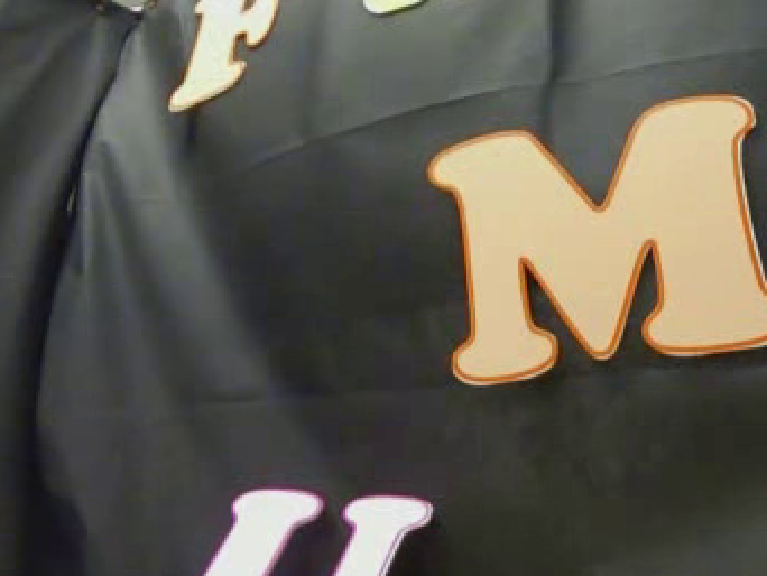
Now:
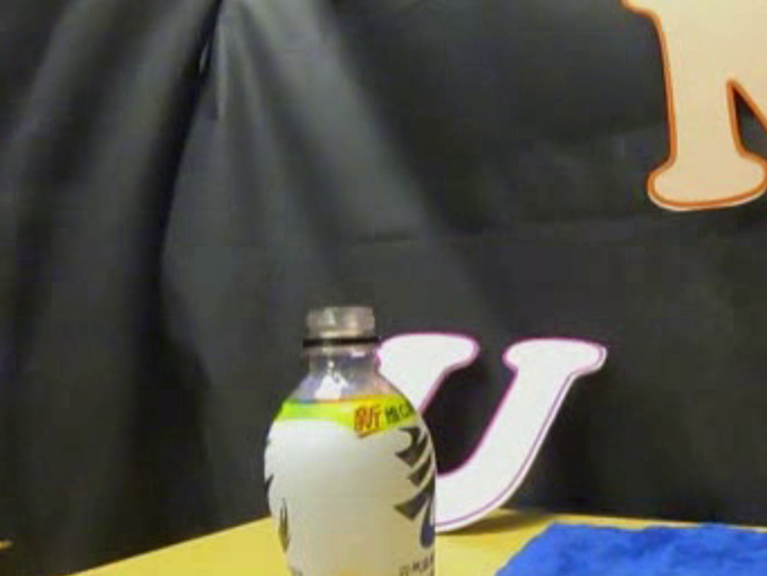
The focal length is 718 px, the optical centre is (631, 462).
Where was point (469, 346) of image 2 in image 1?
[313, 502]
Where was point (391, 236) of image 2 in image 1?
[239, 396]
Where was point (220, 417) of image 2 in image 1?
[98, 566]
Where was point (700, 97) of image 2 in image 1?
[495, 275]
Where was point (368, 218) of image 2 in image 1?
[219, 378]
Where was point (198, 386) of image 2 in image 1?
[77, 536]
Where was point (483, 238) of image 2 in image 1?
[319, 400]
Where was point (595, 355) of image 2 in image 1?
[422, 511]
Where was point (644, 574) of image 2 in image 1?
out of view
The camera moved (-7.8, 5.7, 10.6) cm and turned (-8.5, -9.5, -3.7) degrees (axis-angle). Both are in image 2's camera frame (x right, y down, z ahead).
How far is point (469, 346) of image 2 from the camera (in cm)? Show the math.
In image 1: (313, 502)
Lens distortion: too large to triangulate
Depth: about 82.9 cm
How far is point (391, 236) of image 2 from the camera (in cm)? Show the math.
In image 1: (239, 396)
Lens distortion: too large to triangulate
Depth: about 85.1 cm
